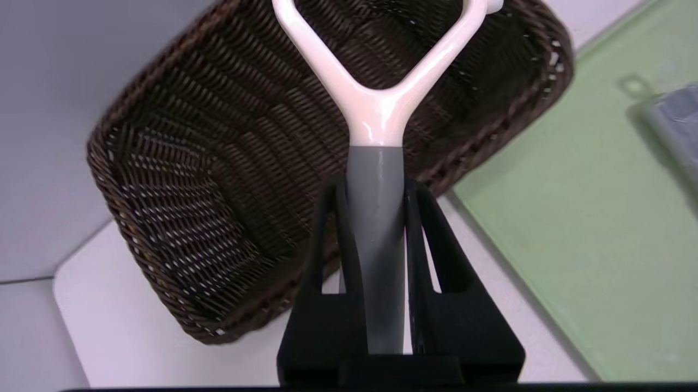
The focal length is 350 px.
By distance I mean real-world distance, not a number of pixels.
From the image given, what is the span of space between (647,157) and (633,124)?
0.03 meters

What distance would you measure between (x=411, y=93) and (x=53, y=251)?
1.453 feet

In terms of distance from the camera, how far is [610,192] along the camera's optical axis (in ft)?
0.84

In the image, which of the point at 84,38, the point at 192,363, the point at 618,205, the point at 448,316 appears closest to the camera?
the point at 448,316

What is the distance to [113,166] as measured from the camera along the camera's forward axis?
0.860ft

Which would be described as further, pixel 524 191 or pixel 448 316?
pixel 524 191

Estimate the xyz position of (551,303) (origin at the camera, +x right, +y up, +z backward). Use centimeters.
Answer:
(15.0, -7.8, -25.8)

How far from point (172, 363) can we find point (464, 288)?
1.209 feet

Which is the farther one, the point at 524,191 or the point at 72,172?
the point at 72,172

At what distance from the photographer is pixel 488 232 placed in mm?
277

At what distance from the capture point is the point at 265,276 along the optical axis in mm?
289

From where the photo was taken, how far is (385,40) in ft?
1.00

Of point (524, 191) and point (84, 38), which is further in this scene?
point (524, 191)

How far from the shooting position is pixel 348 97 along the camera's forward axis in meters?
0.12

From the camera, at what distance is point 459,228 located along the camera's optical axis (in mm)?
285

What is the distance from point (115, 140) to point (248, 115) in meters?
0.11

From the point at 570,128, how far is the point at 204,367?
1.273ft

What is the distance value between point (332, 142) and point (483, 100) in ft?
0.42

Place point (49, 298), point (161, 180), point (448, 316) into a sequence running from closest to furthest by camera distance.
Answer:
point (448, 316) → point (161, 180) → point (49, 298)

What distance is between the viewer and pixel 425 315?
0.08m

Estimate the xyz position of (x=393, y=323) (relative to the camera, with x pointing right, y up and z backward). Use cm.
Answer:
(1.5, -4.2, -11.9)

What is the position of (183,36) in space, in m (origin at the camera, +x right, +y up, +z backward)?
(-0.116, 0.114, -0.245)

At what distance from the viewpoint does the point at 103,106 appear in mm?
266
